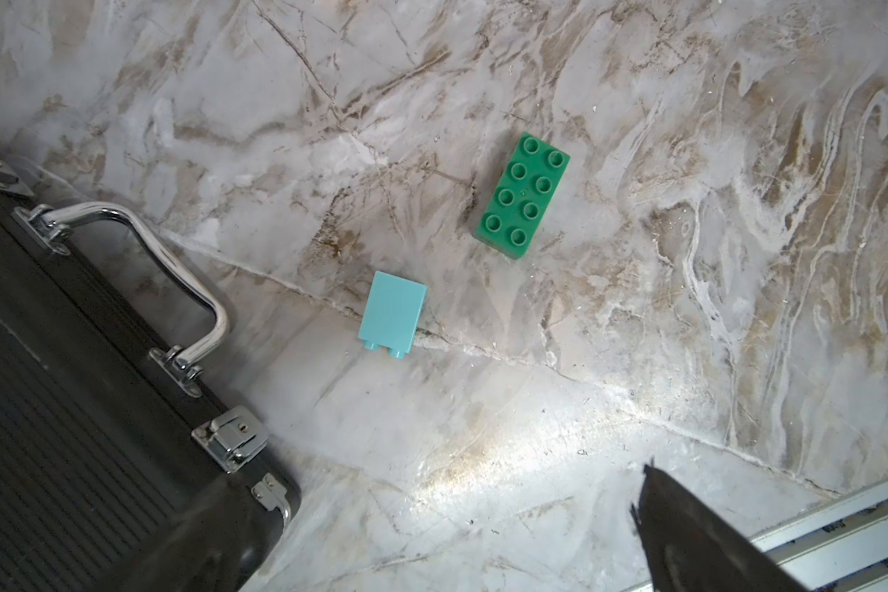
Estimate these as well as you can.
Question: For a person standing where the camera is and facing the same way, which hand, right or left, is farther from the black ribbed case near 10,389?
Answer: right

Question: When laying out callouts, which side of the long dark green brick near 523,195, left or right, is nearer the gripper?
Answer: left

